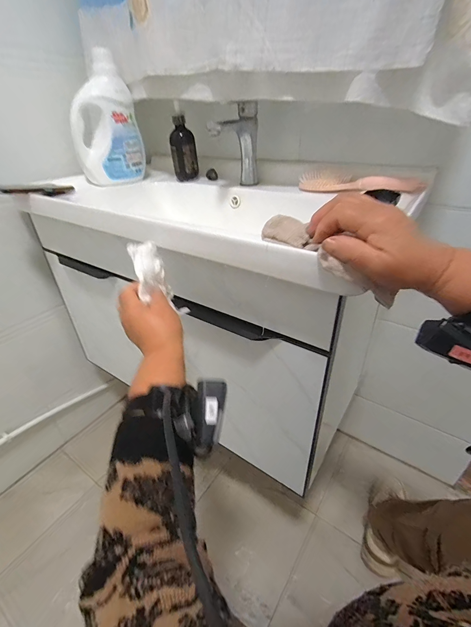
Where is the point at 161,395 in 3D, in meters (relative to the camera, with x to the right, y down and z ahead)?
(-0.077, 0.085, 0.312)

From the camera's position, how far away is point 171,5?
0.567 metres

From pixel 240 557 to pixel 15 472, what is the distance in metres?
0.762

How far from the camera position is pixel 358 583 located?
71.0 cm

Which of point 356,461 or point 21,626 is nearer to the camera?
point 21,626

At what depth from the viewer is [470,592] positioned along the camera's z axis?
0.774 feet

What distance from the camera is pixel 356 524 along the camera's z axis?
0.817 meters

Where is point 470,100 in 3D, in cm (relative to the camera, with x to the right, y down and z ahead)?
(31.3, -28.5, 39.9)

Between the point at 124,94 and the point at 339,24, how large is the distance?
1.652 feet

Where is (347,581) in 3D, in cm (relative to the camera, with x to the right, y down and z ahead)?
(26.6, 64.0, 71.4)

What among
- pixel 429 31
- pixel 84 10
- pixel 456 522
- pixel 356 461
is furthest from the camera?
pixel 356 461

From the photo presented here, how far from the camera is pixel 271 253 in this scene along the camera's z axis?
1.088ft

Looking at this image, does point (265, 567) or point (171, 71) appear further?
point (265, 567)

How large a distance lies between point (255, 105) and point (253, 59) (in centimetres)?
13.3

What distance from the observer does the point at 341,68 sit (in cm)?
46.6

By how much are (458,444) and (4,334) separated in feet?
4.361

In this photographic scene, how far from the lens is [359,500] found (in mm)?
874

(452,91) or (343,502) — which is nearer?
(452,91)

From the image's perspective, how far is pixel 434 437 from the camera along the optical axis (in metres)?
0.860

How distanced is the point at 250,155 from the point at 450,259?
1.884 ft

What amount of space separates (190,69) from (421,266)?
0.621 metres

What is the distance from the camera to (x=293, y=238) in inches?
13.03

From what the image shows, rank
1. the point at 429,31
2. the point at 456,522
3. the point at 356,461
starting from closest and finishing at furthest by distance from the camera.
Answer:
the point at 429,31, the point at 456,522, the point at 356,461
